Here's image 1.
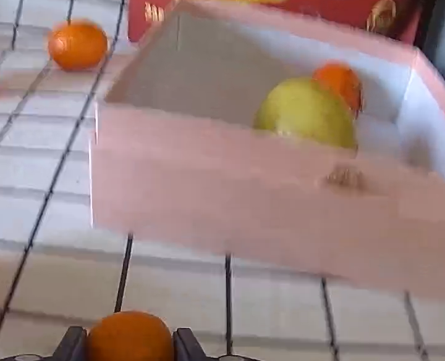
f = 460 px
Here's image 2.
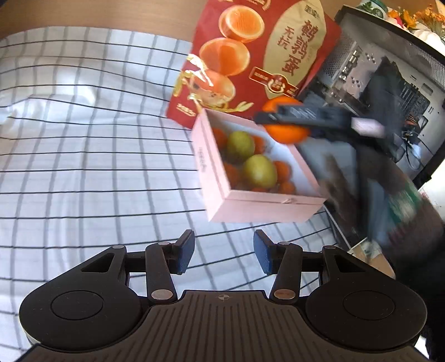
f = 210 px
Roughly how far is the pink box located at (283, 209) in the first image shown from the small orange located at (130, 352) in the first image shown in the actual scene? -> 10.7 cm.
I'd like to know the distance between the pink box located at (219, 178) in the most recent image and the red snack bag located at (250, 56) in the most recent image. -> 23.3 cm.
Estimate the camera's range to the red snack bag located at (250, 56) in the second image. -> 32.1 cm.
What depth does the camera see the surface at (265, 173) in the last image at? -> 33.2 cm.
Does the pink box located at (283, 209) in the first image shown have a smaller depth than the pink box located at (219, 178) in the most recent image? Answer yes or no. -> Yes.
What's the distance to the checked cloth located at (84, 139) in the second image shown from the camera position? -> 28.6 cm.
